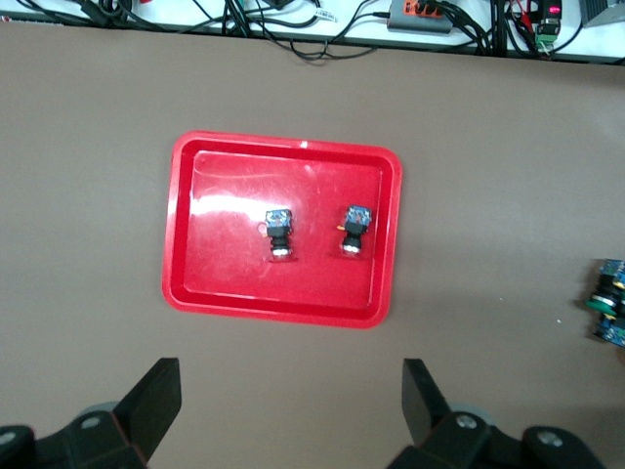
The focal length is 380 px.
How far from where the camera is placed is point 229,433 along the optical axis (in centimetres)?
58.3

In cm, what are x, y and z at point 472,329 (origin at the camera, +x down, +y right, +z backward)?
(13.9, 24.0, -57.8)

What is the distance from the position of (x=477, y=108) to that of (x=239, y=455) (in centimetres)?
64.6

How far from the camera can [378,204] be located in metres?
0.570

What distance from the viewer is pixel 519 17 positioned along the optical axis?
56.6cm

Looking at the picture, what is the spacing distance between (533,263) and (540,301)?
60 millimetres

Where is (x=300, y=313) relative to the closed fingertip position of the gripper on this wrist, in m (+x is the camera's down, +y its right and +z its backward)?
(0.047, -0.012, -0.395)

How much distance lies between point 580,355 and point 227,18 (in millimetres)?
750

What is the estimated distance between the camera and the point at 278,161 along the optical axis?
1.879ft

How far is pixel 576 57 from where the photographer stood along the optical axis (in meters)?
0.578

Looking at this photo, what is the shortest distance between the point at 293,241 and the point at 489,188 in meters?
0.309

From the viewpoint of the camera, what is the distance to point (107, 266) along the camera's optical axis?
1.904 ft

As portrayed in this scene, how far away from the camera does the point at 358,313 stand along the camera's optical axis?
0.567 metres

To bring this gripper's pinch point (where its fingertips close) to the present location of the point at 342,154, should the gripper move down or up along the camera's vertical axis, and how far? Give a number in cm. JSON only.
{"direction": "up", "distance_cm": 18.4}

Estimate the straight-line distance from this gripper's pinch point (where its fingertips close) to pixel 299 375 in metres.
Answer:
0.443

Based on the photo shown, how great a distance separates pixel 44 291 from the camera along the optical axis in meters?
0.582

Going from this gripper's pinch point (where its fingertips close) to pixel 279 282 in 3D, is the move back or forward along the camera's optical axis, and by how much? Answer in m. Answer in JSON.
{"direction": "forward", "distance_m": 0.413}

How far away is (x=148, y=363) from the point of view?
0.583m

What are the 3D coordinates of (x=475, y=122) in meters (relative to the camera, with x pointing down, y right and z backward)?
(-0.176, 0.242, -0.571)

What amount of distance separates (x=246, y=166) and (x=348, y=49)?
23.5 cm

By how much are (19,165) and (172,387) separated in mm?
614

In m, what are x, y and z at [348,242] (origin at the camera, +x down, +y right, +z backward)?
(0.006, 0.047, -0.548)
